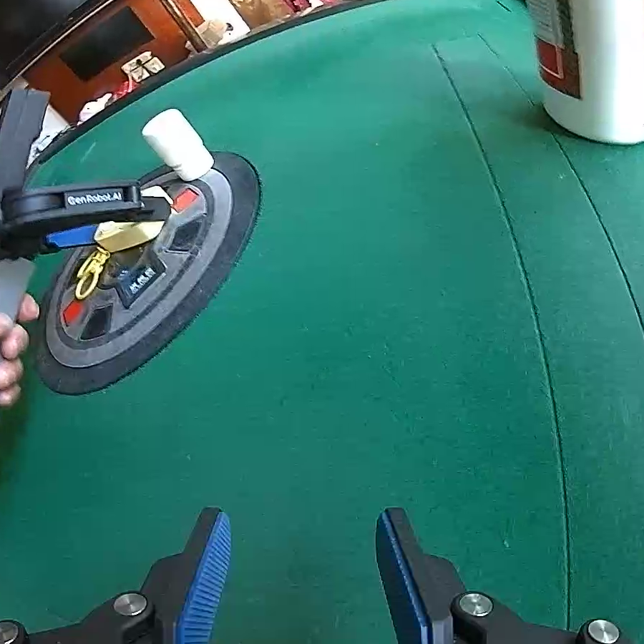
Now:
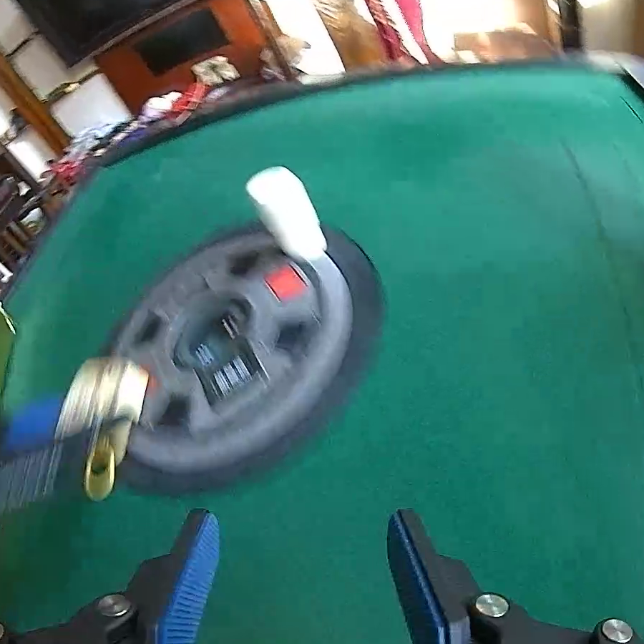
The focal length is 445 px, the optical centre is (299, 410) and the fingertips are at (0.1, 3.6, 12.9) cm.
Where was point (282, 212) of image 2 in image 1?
[172, 143]
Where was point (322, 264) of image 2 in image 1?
[210, 177]
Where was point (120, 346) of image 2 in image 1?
[56, 291]
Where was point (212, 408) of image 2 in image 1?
[126, 309]
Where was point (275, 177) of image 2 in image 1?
[165, 118]
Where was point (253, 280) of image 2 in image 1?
[159, 207]
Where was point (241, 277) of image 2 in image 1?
[150, 208]
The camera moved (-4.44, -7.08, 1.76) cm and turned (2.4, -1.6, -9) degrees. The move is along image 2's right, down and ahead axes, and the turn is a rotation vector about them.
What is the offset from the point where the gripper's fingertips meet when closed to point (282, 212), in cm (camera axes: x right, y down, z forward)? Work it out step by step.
Match in image 1: (172, 143)
Lens distortion: too large to triangulate
Estimated depth ~ 25.9 cm
Right of the camera ~ -1.1 cm
Down from the camera ~ -12.5 cm
Offset = (right, down, depth) - fingertips = (-1.1, -12.5, 25.9) - (0.1, 3.6, 12.9) = (-1.2, -16.1, 13.0) cm
Would closing now pinch that exact spot? no
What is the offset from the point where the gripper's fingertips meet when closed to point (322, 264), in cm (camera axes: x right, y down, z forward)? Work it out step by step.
Match in image 1: (210, 177)
Lens distortion: too large to triangulate
Estimated depth ~ 29.0 cm
Right of the camera ~ 1.6 cm
Down from the camera ~ -9.9 cm
Offset = (right, down, depth) - fingertips = (1.6, -9.9, 29.0) - (0.1, 3.6, 12.9) = (1.5, -13.5, 16.1) cm
Would closing now pinch that exact spot? no
